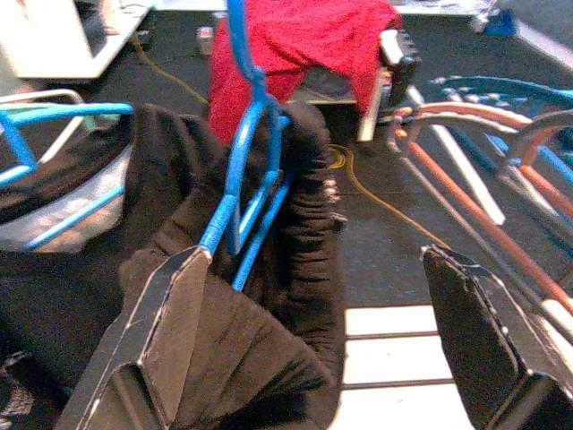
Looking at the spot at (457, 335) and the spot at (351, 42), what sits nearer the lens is the spot at (457, 335).
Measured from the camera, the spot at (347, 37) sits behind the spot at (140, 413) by nine hundred ninety millimetres.
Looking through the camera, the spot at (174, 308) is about seventy-nine millimetres away.
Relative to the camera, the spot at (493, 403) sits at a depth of seventy-two millimetres.
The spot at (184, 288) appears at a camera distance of eighty-six millimetres.
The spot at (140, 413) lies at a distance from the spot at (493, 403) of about sixty-nine millimetres.
